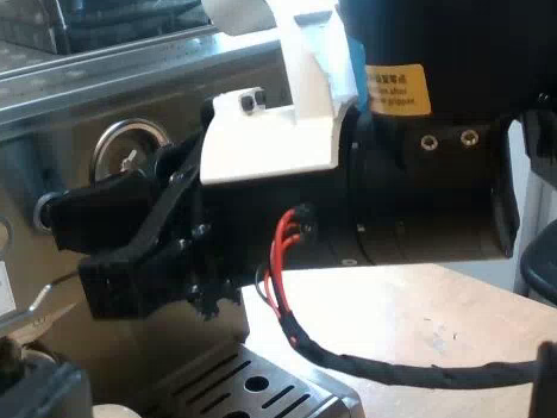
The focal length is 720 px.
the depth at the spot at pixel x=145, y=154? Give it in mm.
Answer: approximately 352 millimetres
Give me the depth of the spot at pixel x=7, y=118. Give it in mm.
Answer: approximately 296 millimetres
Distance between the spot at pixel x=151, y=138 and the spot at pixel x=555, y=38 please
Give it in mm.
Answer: approximately 196 millimetres
